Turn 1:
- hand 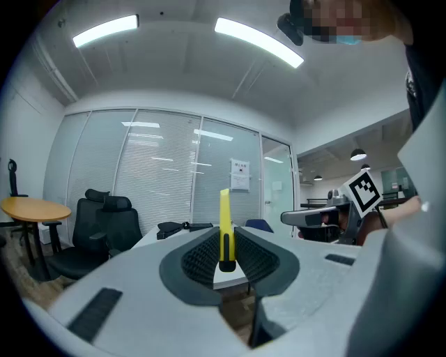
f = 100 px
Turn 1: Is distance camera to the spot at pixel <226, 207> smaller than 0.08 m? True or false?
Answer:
false
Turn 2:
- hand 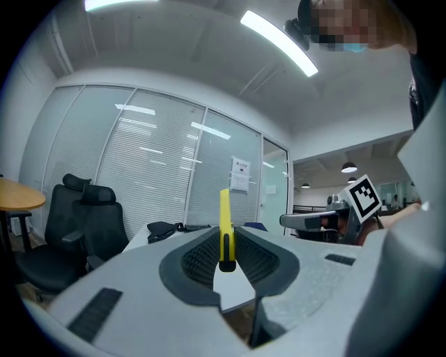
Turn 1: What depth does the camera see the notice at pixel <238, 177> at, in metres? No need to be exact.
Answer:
1.5
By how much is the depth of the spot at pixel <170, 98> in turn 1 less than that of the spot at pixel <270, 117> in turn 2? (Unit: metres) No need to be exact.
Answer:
0.7
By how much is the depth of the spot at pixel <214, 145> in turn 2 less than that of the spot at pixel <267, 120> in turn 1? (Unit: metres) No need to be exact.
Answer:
0.6
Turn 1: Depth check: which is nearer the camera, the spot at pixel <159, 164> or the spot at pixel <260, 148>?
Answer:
spot at pixel <159, 164>
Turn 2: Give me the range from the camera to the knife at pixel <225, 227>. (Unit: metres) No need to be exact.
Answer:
0.1
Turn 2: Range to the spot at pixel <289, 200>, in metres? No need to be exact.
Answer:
2.0
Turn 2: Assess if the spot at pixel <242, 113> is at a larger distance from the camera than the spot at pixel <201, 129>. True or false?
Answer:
true
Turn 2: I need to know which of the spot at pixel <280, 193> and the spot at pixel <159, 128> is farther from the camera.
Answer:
spot at pixel <280, 193>
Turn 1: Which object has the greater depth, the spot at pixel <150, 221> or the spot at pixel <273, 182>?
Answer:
spot at pixel <273, 182>
